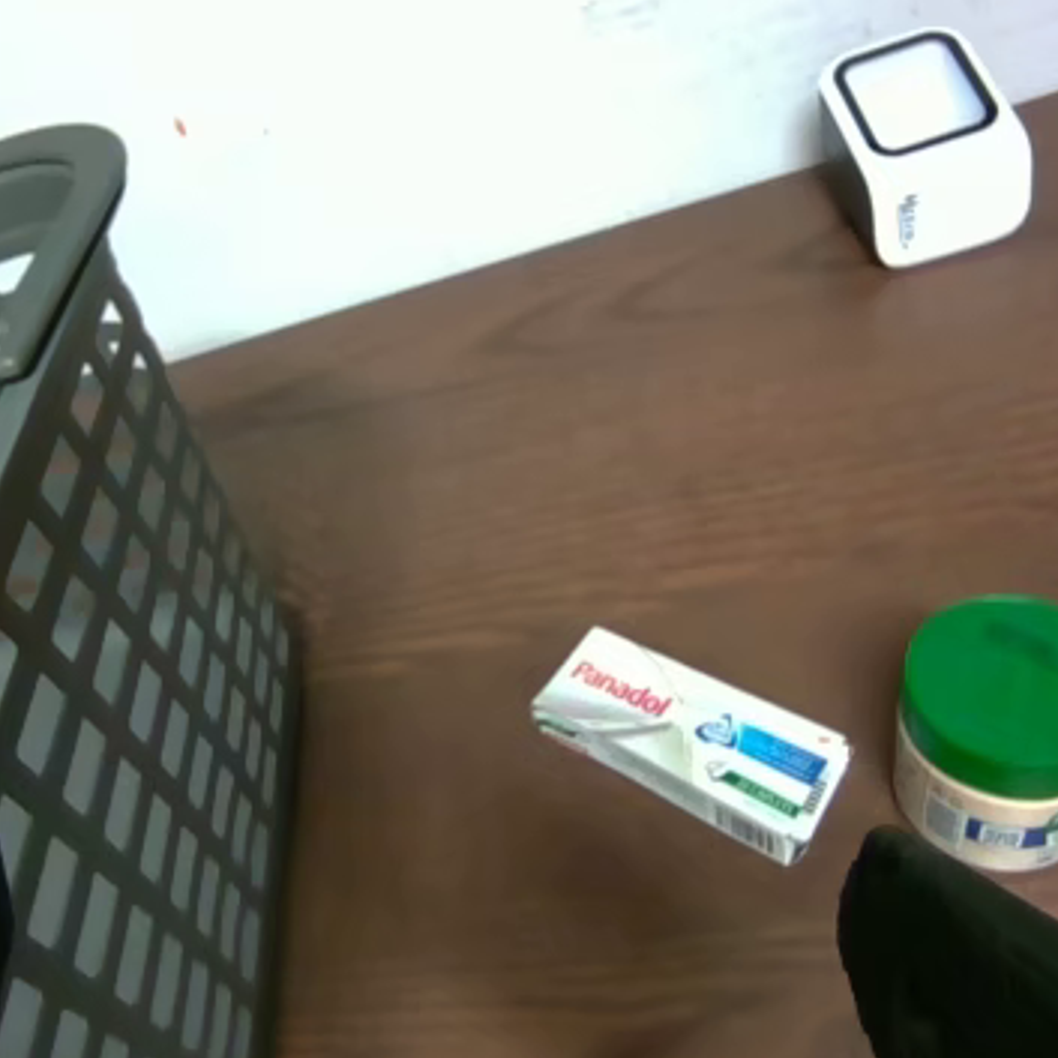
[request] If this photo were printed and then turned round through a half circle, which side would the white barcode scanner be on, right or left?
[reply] left
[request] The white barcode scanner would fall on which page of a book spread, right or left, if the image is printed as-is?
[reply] right
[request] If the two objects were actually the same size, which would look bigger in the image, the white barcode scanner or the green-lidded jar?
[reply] the green-lidded jar
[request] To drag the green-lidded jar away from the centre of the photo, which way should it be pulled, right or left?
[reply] right
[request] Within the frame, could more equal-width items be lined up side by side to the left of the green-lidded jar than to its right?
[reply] yes
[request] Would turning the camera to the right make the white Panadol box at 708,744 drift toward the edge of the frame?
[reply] no
